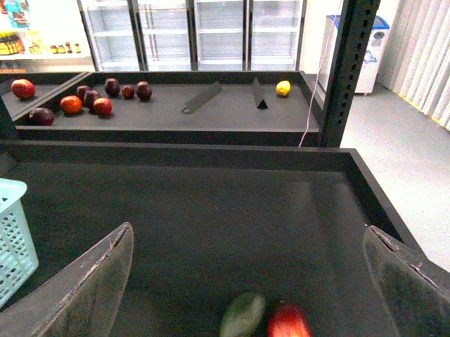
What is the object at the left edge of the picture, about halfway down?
A pale mint-green basket with holes
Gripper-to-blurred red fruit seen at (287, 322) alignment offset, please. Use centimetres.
8.6 to the right, then 33.7 down
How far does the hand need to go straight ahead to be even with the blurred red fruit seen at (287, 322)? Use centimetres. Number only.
17.3
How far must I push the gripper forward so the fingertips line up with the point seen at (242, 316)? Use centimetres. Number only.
18.8
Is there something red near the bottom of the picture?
Yes, there is a red object near the bottom.
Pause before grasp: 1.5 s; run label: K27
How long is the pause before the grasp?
The pause before the grasp is 1.5 s.
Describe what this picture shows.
A view between two dark gripper fingers of a black tray holding a green and a red object, with another dark tray of fruit-like items behind it and white shelving in the background.
